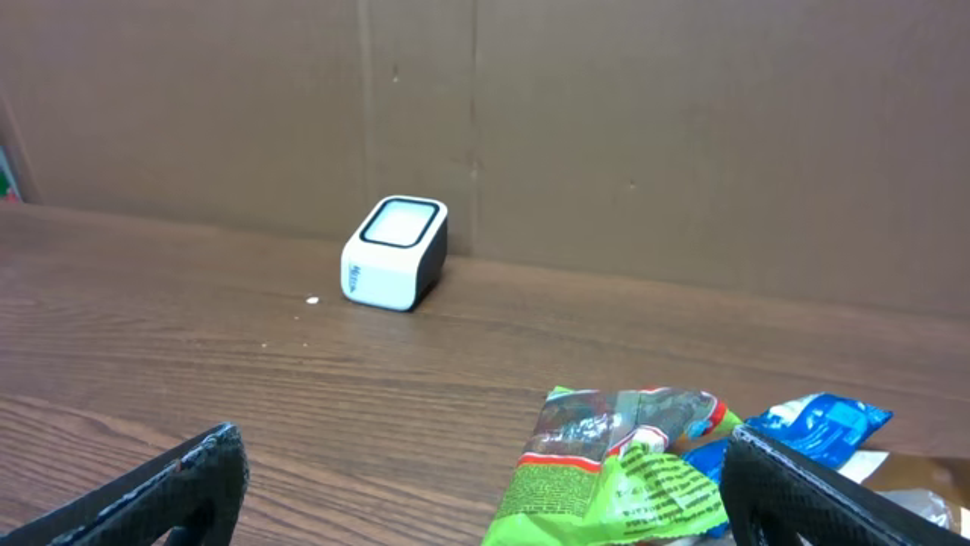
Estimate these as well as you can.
In this wrist-camera shot, is the green packet to the right or the left of the scanner?
[1] right [2] left
1
Is the scanner skinnier than 200 mm?
[1] Yes [2] No
1
Choose down or up: on screen, which way is the green packet from the scanner?
[1] up [2] down
2
